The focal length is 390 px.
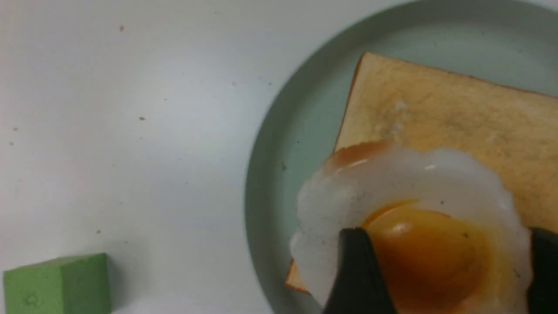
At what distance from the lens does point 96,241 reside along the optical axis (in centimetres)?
23.8

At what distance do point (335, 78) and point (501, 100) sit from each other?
0.264 feet

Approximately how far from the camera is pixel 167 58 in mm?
237

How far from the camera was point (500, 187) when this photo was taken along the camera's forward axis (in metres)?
0.116

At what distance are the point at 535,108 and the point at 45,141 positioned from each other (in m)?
0.272

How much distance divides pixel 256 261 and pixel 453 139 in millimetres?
110

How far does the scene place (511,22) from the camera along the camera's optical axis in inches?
7.52

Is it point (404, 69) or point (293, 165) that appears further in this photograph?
point (293, 165)

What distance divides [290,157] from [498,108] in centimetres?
10.4

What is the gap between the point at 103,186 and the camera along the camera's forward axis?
240mm

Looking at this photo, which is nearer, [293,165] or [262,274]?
[262,274]

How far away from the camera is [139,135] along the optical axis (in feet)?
0.778

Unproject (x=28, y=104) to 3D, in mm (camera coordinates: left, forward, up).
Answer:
(165, 253, 38)

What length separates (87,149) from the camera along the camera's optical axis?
243 millimetres

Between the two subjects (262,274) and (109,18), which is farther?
(109,18)

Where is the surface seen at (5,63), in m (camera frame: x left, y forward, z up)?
(0.184, 0.258, 0.066)

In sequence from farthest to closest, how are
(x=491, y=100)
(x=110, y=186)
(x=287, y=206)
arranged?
(x=110, y=186) → (x=287, y=206) → (x=491, y=100)

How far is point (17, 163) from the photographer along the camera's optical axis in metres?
0.252

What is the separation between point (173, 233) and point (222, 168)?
47 millimetres

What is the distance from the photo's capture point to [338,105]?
0.699 feet

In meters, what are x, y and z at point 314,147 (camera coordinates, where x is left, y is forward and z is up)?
(-0.015, 0.215, 0.009)

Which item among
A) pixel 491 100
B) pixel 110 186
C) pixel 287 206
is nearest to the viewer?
pixel 491 100

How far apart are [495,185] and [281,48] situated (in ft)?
0.473
